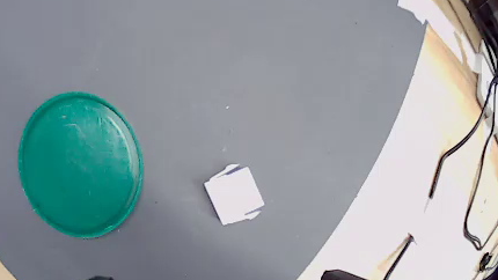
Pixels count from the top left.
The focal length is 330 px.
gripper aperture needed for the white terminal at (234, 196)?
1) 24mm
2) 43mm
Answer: 1)
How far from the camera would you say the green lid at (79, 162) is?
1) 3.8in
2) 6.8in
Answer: 2)
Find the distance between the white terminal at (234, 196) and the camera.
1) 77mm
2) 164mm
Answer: 2)
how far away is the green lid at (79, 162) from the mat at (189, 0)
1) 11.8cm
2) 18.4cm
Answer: 1)
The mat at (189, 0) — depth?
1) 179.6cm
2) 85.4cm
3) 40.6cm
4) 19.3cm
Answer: 4)
